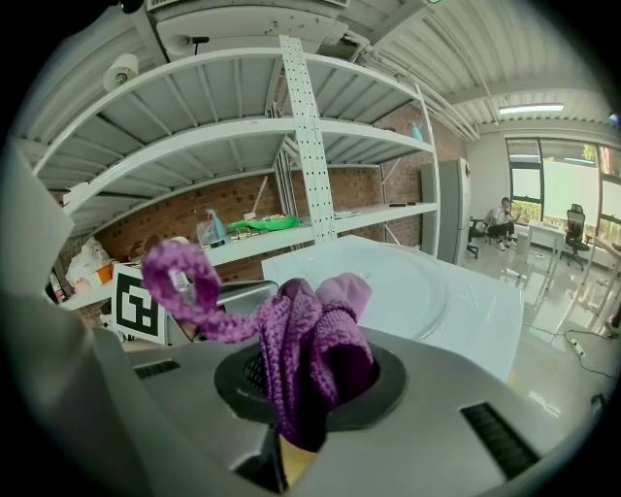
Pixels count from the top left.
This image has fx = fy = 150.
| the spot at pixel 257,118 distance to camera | 82.7 centimetres |
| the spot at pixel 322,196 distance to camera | 55.4 centimetres |
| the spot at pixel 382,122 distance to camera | 129.3 centimetres |
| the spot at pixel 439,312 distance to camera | 12.8 centimetres |
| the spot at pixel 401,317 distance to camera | 13.9 centimetres |
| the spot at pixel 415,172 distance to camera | 161.2 centimetres |
